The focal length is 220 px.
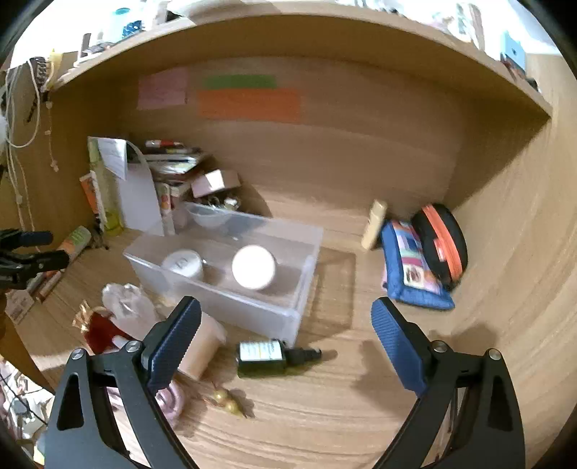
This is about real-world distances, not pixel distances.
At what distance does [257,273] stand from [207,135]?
1.015 ft

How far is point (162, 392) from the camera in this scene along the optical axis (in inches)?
6.33

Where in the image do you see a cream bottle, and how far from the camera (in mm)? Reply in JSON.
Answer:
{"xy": [375, 224], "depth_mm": 388}

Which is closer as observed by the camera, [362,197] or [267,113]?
[267,113]

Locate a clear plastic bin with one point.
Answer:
(289, 310)

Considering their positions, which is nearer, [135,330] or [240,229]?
[135,330]

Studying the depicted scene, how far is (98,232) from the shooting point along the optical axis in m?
0.38

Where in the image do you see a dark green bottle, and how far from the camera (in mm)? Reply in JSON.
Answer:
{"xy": [265, 357], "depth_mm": 206}

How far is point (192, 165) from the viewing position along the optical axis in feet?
1.19

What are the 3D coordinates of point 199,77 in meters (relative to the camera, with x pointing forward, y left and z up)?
(0.333, 0.170, 0.323)

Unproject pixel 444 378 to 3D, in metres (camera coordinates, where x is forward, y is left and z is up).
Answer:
(0.047, -0.051, -0.044)

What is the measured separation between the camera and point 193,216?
391 millimetres

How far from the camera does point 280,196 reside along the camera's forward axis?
1.495ft

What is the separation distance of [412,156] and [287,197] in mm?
266

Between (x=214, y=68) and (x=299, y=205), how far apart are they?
1.110 ft

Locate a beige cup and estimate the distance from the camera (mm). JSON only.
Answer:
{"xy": [202, 346], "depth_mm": 197}

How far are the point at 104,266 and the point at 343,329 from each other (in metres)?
0.43

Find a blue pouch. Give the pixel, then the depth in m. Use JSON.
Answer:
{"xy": [411, 267], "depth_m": 0.299}

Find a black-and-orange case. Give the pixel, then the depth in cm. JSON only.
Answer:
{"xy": [444, 242], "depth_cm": 27.4}

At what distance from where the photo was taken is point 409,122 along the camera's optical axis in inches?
12.33

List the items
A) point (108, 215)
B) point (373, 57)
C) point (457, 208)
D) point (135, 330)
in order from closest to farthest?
point (135, 330) → point (373, 57) → point (457, 208) → point (108, 215)

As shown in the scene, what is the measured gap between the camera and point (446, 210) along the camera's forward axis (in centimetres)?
30.3

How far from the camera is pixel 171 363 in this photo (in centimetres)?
6.9
